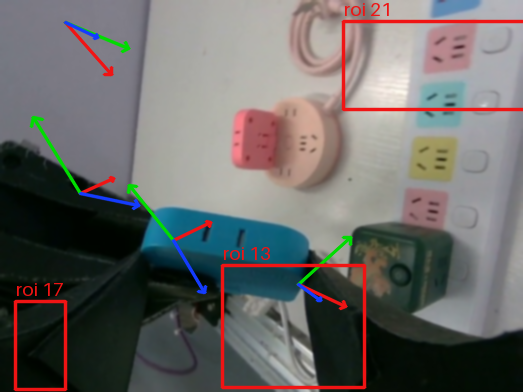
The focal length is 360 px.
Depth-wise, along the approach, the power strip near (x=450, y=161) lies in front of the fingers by 13 centimetres.
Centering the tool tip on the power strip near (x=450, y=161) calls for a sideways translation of 17 centimetres to the right.
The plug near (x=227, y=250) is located 2 centimetres from the end effector's fingertips.
